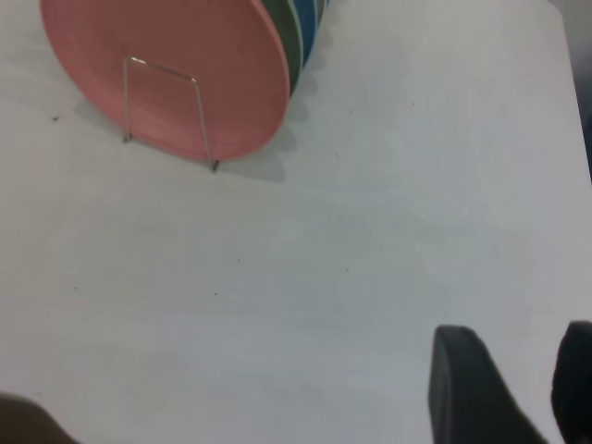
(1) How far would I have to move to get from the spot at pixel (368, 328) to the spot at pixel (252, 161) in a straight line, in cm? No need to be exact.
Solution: 19
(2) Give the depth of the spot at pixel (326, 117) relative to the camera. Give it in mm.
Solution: 564
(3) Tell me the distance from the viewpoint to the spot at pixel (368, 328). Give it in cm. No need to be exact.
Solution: 45
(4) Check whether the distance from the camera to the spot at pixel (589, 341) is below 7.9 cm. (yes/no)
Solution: No
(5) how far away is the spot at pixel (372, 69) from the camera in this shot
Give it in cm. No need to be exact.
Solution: 61
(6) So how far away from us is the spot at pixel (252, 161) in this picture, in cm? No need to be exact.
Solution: 52
